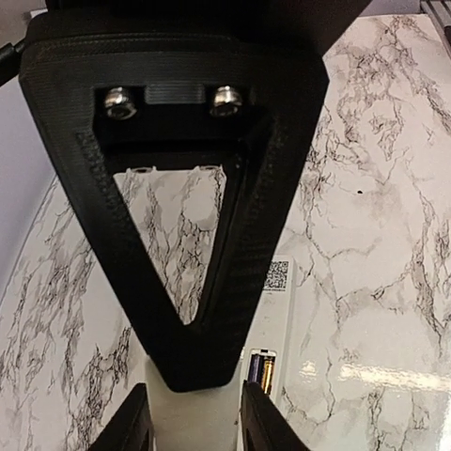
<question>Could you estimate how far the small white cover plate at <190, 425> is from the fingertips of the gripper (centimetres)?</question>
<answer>1.7cm.</answer>
